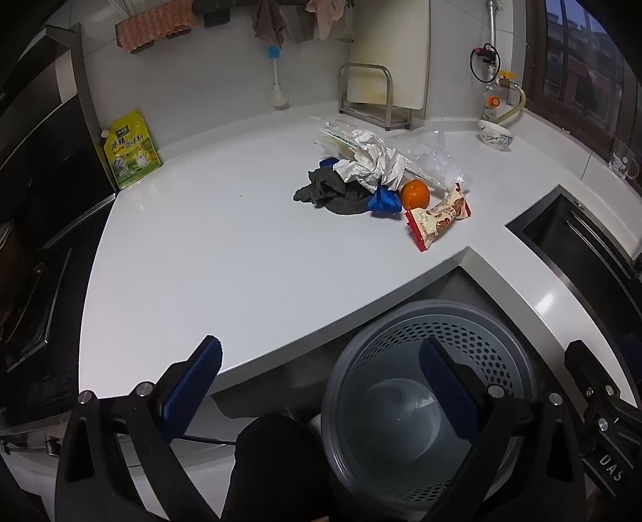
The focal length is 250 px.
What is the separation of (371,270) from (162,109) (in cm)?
61.6

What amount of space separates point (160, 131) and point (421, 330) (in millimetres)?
707

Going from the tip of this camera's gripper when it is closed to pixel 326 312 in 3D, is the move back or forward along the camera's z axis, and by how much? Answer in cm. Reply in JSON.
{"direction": "forward", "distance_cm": 7.9}

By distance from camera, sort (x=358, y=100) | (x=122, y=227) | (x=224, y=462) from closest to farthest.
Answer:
(x=122, y=227) → (x=358, y=100) → (x=224, y=462)

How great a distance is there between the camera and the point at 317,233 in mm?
277

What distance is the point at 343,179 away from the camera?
272 mm

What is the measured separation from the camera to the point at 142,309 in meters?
0.21

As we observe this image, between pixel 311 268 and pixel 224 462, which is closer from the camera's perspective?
pixel 311 268

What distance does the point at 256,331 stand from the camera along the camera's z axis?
0.657 ft

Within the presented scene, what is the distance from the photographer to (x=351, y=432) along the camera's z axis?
0.36m

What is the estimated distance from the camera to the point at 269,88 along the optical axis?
51.2 centimetres

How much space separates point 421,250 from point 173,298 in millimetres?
271

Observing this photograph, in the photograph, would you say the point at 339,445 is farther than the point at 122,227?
No

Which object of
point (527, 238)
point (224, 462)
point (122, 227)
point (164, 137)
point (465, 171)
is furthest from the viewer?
point (224, 462)

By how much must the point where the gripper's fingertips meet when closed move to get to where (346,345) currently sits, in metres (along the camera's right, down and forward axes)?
(0.028, 0.049, 0.131)

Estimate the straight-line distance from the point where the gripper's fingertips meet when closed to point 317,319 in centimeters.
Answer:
7.6

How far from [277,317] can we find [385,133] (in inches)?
19.91

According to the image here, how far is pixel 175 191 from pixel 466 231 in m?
0.48

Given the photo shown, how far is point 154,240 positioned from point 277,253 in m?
0.20

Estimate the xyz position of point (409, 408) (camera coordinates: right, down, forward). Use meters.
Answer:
(0.170, 0.267, 0.399)

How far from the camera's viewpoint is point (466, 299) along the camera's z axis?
31.0 cm

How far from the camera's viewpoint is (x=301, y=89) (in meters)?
0.55

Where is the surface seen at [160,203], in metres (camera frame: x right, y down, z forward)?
(-0.285, -0.117, 0.358)

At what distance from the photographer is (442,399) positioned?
0.255 ft

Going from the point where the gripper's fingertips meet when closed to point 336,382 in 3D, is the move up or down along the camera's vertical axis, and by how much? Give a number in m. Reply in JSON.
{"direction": "down", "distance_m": 0.081}

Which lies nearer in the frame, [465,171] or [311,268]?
[311,268]

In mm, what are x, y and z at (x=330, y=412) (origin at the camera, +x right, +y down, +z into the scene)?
(9, 142, 215)
